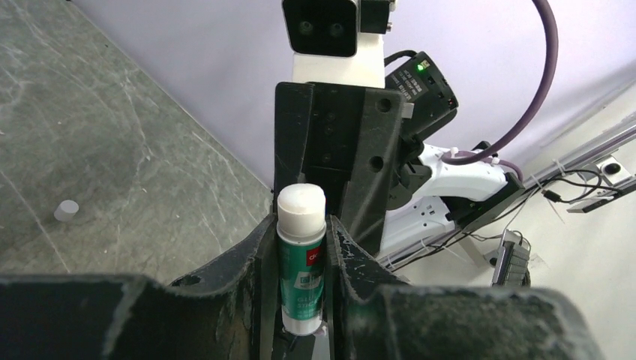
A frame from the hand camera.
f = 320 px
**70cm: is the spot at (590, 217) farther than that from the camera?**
Yes

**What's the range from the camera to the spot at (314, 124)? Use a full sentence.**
The spot at (314, 124) is at a depth of 19.2cm.

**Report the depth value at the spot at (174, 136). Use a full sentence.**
The z-distance from the camera to the spot at (174, 136) is 66.2cm.

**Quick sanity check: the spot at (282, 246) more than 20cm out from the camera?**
No

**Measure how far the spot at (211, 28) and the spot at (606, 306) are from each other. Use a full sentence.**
Taking depth into account, the spot at (211, 28) and the spot at (606, 306) are 164.5cm apart.

